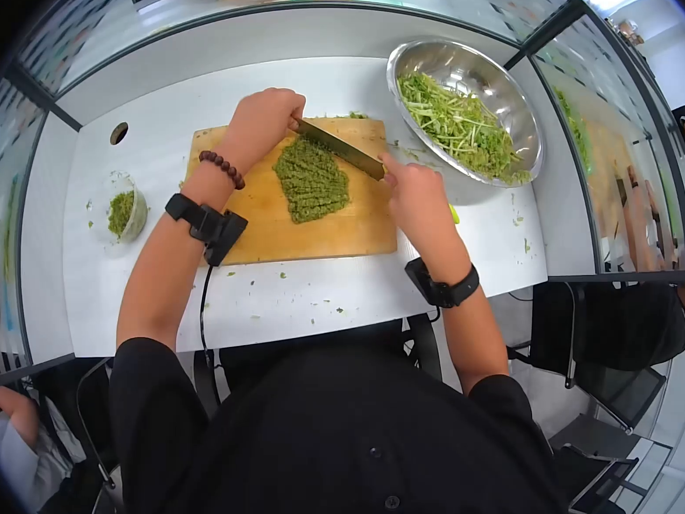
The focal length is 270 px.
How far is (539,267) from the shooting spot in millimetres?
446

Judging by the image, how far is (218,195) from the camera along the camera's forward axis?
0.262 metres

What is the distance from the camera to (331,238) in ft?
1.240

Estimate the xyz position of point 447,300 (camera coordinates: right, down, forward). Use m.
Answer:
(0.126, 0.052, 0.306)

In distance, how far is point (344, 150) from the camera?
0.372 m

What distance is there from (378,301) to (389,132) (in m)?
0.284

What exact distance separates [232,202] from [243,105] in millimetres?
139

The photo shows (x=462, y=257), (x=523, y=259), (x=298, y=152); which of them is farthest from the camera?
(x=523, y=259)

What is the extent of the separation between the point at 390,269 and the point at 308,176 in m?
0.181

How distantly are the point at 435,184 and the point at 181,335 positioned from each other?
413 mm

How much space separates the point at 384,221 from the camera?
0.389 m

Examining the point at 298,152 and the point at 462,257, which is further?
the point at 298,152

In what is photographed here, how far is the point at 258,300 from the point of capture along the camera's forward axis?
0.370 metres

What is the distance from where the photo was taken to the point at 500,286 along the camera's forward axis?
44.0 centimetres

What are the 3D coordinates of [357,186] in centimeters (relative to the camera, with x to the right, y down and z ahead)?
(2.1, -10.3, 38.4)

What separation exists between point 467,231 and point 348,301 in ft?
0.785

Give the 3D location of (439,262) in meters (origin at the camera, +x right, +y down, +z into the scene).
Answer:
(0.113, 0.006, 0.299)

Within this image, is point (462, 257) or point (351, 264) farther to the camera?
point (351, 264)

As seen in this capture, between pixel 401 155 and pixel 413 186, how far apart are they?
0.158m

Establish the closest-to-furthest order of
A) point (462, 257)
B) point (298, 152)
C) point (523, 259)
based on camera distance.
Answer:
point (462, 257) < point (298, 152) < point (523, 259)

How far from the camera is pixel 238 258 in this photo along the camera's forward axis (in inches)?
14.12

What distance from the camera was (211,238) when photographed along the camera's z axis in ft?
0.901
